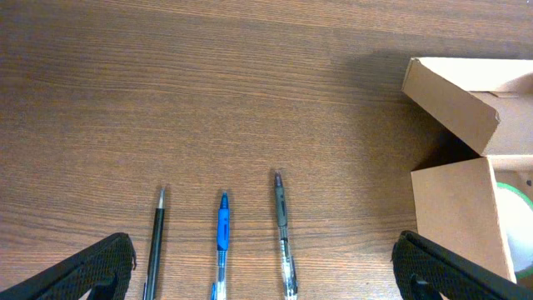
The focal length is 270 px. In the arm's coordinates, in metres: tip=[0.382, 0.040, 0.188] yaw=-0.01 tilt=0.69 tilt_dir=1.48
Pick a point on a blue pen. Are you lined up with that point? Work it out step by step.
Blue pen: pixel (222, 232)
Going straight down, the gripper lands at: (253, 224)
Gap right in the image ≈ -0.031 m
Gap up in the image ≈ -0.007 m
Image right, in the arm's axes = (cos(yaw), sin(yaw)) = (cos(-0.01), sin(-0.01)) = (1.000, -0.010)
Image up, in the arm's axes = (-sin(yaw), cos(yaw)) = (0.010, 1.000)
Move = gap right × image right + gap up × image up = -0.031 × (1.000, -0.010) + (-0.007) × (0.010, 1.000) = (-0.031, -0.007) m
New position = tip + move = (0.382, 0.040) + (-0.031, -0.007) = (0.351, 0.033) m
Distance to move = √((-0.031)² + (-0.007)²) = 0.032 m
Lined up (within 0.02 m)? 0.032 ≥ 0.02, so no
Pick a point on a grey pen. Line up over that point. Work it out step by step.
Grey pen: pixel (287, 259)
Going straight down, the gripper lands at: (253, 224)
Gap right in the image ≈ 0.036 m
Gap up in the image ≈ -0.035 m
Image right, in the arm's axes = (cos(yaw), sin(yaw)) = (cos(-0.01), sin(-0.01)) = (1.000, -0.010)
Image up, in the arm's axes = (-sin(yaw), cos(yaw)) = (0.010, 1.000)
Move = gap right × image right + gap up × image up = 0.036 × (1.000, -0.010) + (-0.035) × (0.010, 1.000) = (0.036, -0.035) m
New position = tip + move = (0.382, 0.040) + (0.036, -0.035) = (0.418, 0.005) m
Distance to move = √(0.036² + (-0.035)²) = 0.050 m
Lined up before moving (within 0.02 m)? 0.050 ≥ 0.02, so no
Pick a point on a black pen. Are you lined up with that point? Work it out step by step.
Black pen: pixel (151, 284)
Going straight down, the gripper lands at: (253, 224)
Gap right in the image ≈ -0.098 m
Gap up in the image ≈ -0.058 m
Image right, in the arm's axes = (cos(yaw), sin(yaw)) = (cos(-0.01), sin(-0.01)) = (1.000, -0.010)
Image up, in the arm's axes = (-sin(yaw), cos(yaw)) = (0.010, 1.000)
Move = gap right × image right + gap up × image up = -0.098 × (1.000, -0.010) + (-0.058) × (0.010, 1.000) = (-0.099, -0.057) m
New position = tip + move = (0.382, 0.040) + (-0.099, -0.057) = (0.283, -0.017) m
Distance to move = √((-0.099)² + (-0.057)²) = 0.114 m
Lined up (within 0.02 m)? 0.114 ≥ 0.02, so no
